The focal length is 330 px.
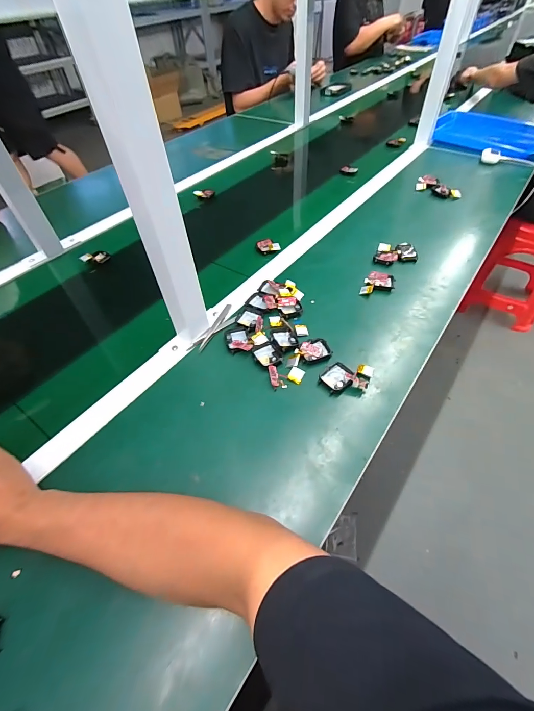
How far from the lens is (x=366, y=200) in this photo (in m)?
0.799

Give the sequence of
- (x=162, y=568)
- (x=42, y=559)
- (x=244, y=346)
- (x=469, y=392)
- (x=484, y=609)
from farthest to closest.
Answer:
(x=469, y=392)
(x=484, y=609)
(x=244, y=346)
(x=42, y=559)
(x=162, y=568)

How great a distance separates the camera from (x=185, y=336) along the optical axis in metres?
0.507

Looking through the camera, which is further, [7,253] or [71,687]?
[7,253]

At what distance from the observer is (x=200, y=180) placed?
32.42 inches

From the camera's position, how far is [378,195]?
82.5 cm

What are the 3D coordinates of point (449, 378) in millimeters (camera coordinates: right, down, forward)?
(700, 89, 1248)

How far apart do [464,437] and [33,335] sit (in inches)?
52.47

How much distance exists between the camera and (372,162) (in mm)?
929

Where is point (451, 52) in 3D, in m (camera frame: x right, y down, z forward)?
(0.450, -0.740, 0.794)

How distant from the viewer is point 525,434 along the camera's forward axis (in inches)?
42.51

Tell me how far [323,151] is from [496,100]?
1232mm

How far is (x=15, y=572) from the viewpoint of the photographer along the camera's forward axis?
1.063ft

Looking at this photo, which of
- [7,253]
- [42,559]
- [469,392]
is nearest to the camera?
[42,559]

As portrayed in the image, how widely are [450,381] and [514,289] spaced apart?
694mm

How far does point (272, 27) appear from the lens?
1.351 metres

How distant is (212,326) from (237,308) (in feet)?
0.198

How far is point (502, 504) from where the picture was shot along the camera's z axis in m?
1.030

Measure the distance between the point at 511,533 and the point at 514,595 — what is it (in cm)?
16.2

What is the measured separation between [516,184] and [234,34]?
1.228 meters

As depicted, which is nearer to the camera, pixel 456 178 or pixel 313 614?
pixel 313 614

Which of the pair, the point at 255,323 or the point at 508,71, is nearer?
the point at 255,323

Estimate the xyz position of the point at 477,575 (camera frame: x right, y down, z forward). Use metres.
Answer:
(0.634, 0.662, 0.980)
